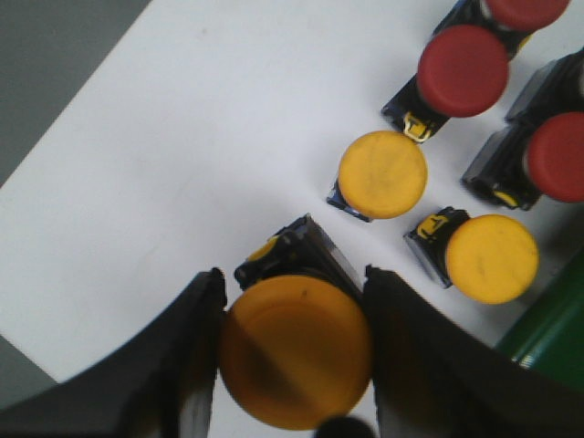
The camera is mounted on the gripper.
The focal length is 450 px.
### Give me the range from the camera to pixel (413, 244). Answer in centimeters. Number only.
24.7

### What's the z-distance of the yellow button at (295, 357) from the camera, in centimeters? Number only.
10.3

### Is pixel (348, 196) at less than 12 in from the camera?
Yes

